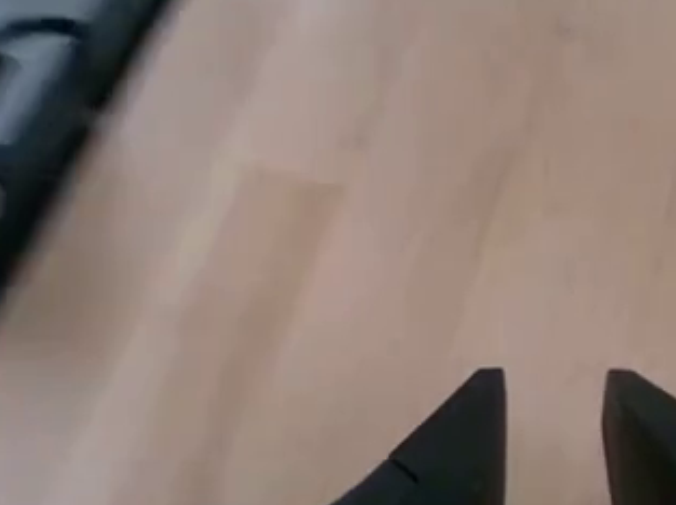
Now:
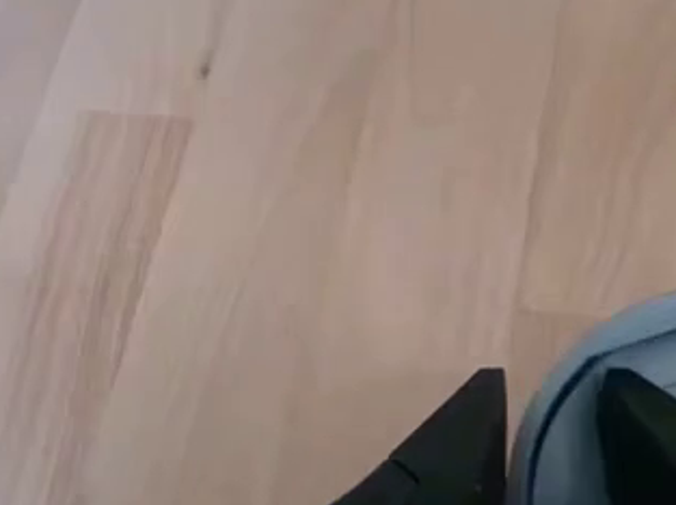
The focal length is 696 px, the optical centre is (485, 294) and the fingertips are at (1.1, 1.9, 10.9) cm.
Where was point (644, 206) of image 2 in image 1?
out of view
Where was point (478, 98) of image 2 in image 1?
[600, 198]
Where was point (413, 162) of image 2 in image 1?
[535, 248]
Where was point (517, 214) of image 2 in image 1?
[624, 304]
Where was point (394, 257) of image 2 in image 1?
[508, 331]
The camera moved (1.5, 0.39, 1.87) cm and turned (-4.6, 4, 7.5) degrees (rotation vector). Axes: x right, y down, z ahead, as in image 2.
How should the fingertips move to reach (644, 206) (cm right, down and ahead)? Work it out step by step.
Same point in image 1: out of view, so can't triangulate
Depth ≈ 15.9 cm
Right of the camera = (x - centre x) × depth / focal length = (644 - 485) × 15.9 / 696 = 3.6 cm
Down from the camera = (y - centre y) × depth / focal length = (206 - 294) × 15.9 / 696 = -2.0 cm
Offset = (right, down, depth) - fingertips = (3.6, -2.0, 15.9) - (1.1, 1.9, 10.9) = (2.5, -3.9, 5.0) cm
Is that point where the fingertips would close? no
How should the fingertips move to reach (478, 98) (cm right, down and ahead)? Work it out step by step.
Same point in image 1: (600, 198)
Lens distortion: small
Corrected for the turn = (600, 198) rotated by (4.6, -4, -7.5) degrees = (535, 130)
Parallax in x = 535 - 478 = 57 px
Pixels from centre = 535 - 485 = 50 px
Depth = (focal length × move right - pixels from centre × move ahead) / parallax = (696 × 1.5 - 50 × 1.87) / 57 = (1044 - 93.5) / 57 = 950.5 / 57 = 16.7 cm
Right of the camera = (x - centre x) × depth / focal length = (478 - 485) × 16.7 / 696 = -0.2 cm
Down from the camera = (y - centre y) × depth / focal length = (98 - 294) × 16.7 / 696 = -4.7 cm
Offset = (right, down, depth) - fingertips = (-0.2, -4.7, 16.7) - (1.1, 1.9, 10.9) = (-1.3, -6.6, 5.8) cm
Is that point where the fingertips would close? no
